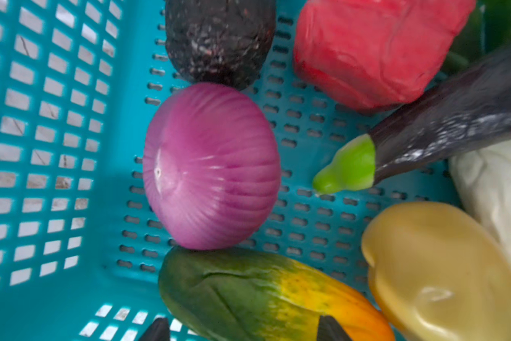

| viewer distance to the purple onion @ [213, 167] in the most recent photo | 10.9 centimeters. |
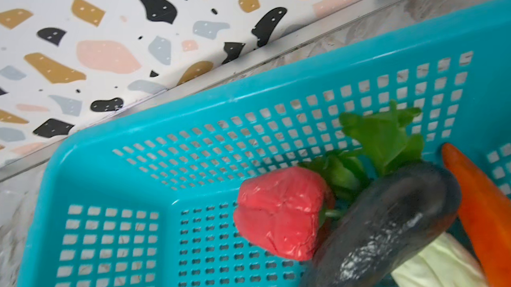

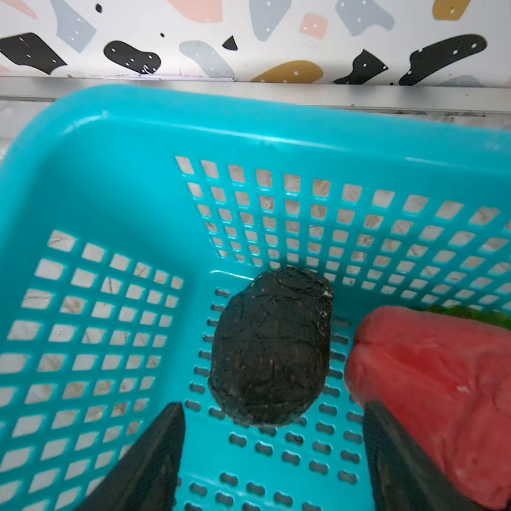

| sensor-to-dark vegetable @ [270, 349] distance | 12.1 centimeters. |
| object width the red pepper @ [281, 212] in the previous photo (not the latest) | 6.4 centimeters. |
